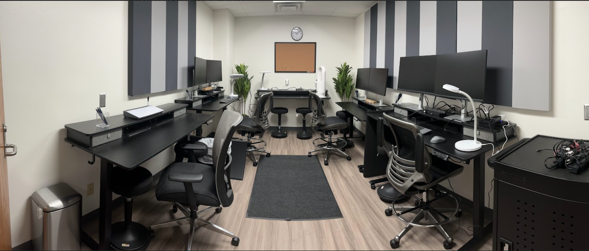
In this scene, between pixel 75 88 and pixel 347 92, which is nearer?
pixel 75 88

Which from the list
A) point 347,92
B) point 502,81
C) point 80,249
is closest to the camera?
point 80,249

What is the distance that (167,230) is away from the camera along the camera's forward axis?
212 cm

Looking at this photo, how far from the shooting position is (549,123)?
6.38 feet

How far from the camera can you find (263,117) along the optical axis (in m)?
4.10

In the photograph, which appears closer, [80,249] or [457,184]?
[80,249]

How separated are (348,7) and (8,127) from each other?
481 cm

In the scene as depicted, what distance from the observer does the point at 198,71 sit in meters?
3.95

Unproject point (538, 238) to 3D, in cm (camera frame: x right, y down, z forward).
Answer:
(124, 58, 141)

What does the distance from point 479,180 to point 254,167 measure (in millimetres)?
2528

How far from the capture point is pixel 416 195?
2756 mm

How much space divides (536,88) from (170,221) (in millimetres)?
2796

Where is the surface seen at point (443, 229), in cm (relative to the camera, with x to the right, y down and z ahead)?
(112, 78, 208)

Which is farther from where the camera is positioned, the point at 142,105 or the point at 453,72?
the point at 142,105

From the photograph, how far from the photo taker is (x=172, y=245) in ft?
6.40

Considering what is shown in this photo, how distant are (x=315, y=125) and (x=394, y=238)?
2.40 m

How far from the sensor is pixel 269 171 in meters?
3.54

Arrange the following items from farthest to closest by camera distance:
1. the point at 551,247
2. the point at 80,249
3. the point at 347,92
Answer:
the point at 347,92
the point at 80,249
the point at 551,247

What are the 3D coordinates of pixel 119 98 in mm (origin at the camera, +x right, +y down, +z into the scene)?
(-1576, -240, 2492)

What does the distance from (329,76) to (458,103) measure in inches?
133

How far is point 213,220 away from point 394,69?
3.14 meters

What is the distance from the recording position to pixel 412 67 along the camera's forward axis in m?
3.25

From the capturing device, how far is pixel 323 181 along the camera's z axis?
321 centimetres
